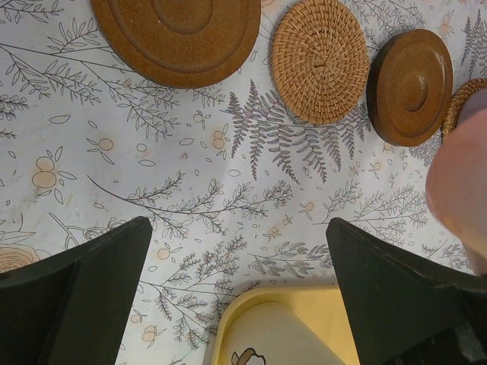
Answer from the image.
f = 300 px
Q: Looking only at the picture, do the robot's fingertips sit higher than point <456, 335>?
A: yes
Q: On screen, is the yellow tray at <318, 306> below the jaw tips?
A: yes
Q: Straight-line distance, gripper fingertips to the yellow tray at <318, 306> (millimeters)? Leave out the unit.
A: 196
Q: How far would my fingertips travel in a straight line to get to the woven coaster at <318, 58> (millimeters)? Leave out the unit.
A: 165
